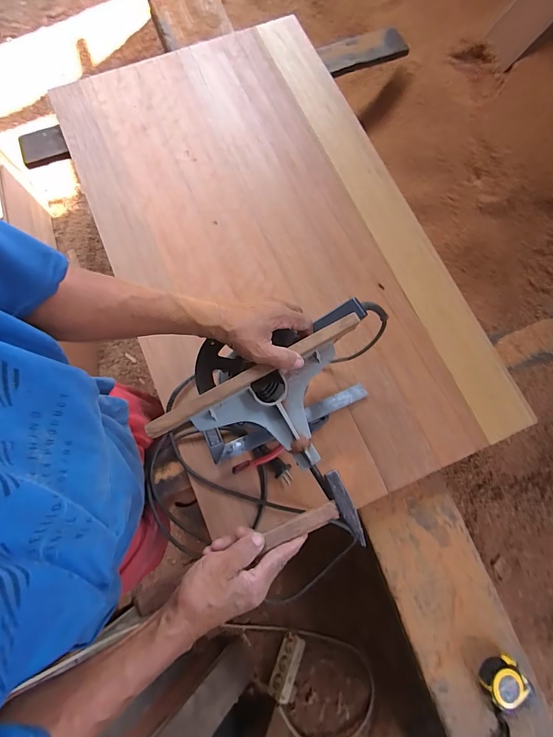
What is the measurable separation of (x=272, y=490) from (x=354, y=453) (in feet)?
0.530

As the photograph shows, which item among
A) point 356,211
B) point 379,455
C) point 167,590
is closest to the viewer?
point 167,590

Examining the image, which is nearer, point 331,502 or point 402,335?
point 331,502

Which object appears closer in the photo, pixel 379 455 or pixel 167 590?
pixel 167 590

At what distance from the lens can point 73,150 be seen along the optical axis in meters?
0.804

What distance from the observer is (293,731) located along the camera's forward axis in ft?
3.755

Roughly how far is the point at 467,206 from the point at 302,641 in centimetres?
131.2

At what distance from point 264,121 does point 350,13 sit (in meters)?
0.593

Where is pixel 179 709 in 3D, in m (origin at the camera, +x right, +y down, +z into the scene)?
(-0.234, 0.820, 0.969)

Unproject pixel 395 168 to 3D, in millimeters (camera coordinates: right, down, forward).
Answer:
(311, -523, 942)

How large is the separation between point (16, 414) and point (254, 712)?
1.241 m

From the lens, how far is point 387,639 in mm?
1178

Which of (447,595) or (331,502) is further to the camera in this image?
(447,595)

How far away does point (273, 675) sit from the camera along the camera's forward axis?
1160 millimetres

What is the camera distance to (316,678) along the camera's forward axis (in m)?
1.202

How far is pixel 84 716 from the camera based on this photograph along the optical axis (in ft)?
1.158

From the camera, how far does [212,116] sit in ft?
2.678

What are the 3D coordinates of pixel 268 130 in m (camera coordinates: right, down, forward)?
(-0.018, -0.543, 0.819)

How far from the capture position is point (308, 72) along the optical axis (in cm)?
84.2

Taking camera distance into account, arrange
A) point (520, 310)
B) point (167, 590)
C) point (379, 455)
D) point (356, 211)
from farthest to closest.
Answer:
point (520, 310) > point (356, 211) > point (379, 455) > point (167, 590)

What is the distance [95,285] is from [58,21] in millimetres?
2175

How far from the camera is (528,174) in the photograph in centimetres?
82.8

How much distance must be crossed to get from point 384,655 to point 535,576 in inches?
20.29
